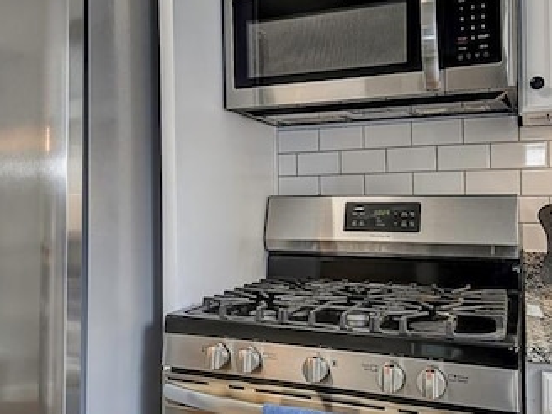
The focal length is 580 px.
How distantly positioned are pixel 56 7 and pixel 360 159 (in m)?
1.07

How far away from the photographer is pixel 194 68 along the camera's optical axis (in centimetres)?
156

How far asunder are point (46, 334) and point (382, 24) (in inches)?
44.0

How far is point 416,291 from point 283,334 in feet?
1.70

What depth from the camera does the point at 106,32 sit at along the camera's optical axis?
1383 mm

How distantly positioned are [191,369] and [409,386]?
20.4 inches

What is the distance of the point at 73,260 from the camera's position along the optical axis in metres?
1.28

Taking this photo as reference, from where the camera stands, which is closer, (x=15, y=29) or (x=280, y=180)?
(x=15, y=29)

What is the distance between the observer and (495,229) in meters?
1.69

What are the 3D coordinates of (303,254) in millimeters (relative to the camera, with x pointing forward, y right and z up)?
(1912, 94, -157)

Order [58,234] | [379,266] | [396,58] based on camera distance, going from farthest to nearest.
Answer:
[379,266]
[396,58]
[58,234]

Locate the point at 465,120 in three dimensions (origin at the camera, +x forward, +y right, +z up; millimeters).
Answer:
(1800, 604, 277)

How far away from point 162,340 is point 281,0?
992 mm

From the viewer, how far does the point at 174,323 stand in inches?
55.0

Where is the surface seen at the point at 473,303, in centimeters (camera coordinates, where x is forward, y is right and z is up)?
(144, 50, -24)

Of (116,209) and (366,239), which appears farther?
(366,239)

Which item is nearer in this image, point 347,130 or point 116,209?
point 116,209

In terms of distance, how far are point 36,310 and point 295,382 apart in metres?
0.59

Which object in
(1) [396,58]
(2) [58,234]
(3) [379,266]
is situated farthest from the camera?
(3) [379,266]

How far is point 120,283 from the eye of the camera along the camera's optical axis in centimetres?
145

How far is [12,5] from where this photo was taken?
4.29 ft

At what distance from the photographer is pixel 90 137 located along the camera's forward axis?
52.7 inches

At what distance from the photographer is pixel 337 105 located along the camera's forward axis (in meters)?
1.66
